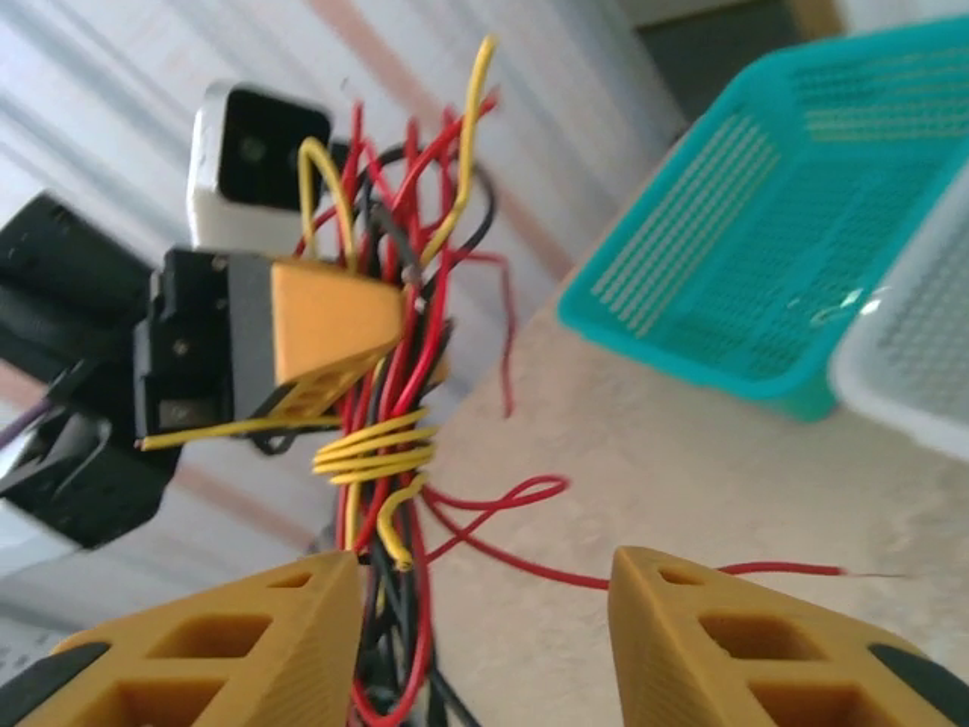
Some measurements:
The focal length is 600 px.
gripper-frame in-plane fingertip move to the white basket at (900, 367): Right 252 mm, down 94 mm
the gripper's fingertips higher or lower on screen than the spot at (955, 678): Higher
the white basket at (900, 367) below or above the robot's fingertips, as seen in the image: Above
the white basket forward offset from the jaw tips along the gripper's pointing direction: 255 mm
